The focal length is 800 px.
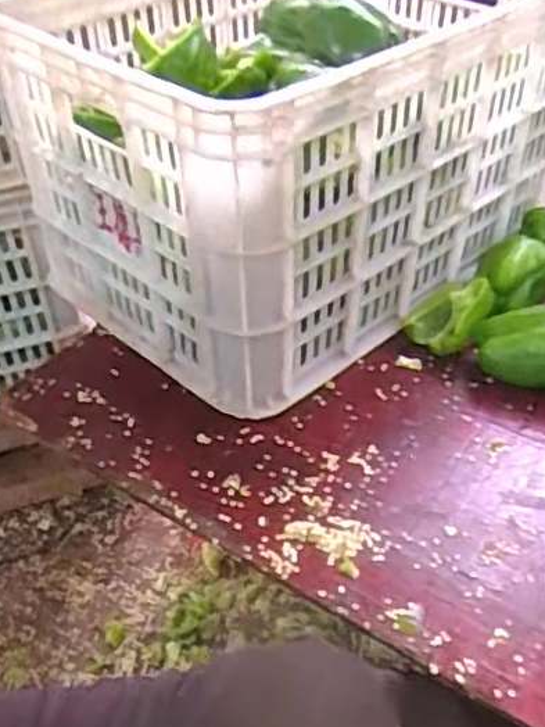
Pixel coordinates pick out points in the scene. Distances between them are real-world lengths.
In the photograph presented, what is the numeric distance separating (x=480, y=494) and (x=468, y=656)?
149 mm

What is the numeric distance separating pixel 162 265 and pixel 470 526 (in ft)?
1.077

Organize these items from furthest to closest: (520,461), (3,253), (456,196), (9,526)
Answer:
(9,526) → (3,253) → (456,196) → (520,461)

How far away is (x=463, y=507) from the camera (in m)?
0.627

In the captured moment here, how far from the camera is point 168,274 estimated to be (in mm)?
675

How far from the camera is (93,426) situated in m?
0.710

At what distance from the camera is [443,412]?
70.9cm

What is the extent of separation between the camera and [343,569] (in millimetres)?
583

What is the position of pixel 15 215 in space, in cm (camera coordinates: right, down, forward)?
(-27.1, -15.6, 84.8)

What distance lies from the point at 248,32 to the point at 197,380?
1.413 feet

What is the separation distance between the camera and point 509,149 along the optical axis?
30.55 inches

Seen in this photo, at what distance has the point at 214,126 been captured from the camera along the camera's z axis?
0.529 metres

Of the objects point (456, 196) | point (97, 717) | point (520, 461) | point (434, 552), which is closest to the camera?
point (97, 717)

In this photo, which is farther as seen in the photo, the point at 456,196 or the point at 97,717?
the point at 456,196

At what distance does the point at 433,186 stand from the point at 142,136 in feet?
0.868

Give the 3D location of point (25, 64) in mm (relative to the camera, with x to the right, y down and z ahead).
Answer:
(-204, -247, 666)

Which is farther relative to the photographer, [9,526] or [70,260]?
[9,526]

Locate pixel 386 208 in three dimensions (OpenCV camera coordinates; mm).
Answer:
(97, -131, 680)

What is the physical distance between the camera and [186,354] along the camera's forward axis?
728 millimetres

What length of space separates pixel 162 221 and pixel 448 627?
37.0 cm

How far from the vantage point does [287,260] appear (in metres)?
0.624

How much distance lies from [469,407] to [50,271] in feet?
1.537

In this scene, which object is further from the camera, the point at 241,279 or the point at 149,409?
the point at 149,409
